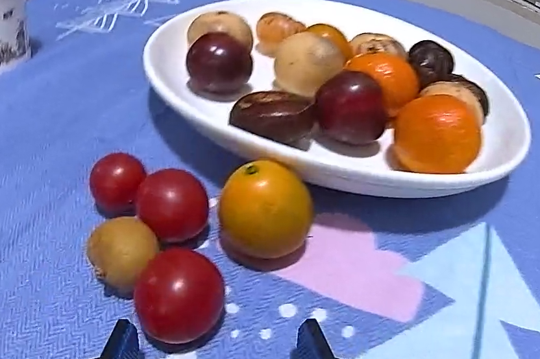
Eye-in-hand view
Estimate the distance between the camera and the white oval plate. I'd estimate 15.1cm.
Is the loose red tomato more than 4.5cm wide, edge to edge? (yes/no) No
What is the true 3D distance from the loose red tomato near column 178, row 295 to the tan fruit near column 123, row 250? Around 2.9cm, point to point.
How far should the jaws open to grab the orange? I'd estimate 3.6cm.
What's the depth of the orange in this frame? 14.4cm, roughly.
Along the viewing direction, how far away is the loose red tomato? Around 12.6cm.
